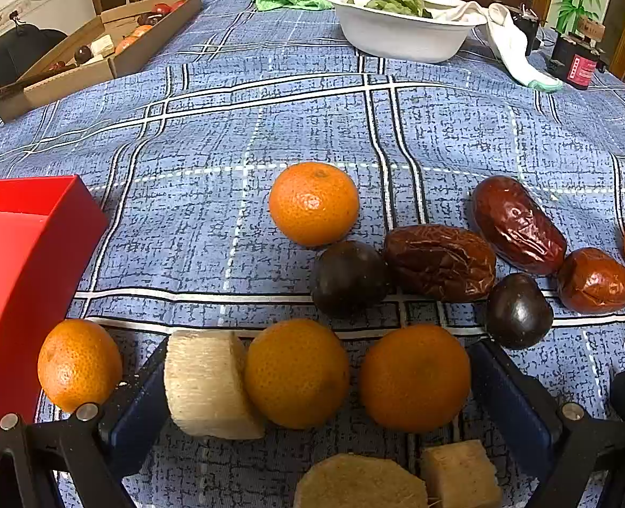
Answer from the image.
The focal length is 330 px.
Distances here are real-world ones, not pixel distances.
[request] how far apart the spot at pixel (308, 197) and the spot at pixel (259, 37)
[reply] 275 mm or so.
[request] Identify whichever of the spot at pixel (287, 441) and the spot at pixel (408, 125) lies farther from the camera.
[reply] The spot at pixel (408, 125) lies farther out.
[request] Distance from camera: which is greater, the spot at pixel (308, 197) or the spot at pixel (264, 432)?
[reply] Farther: the spot at pixel (308, 197)
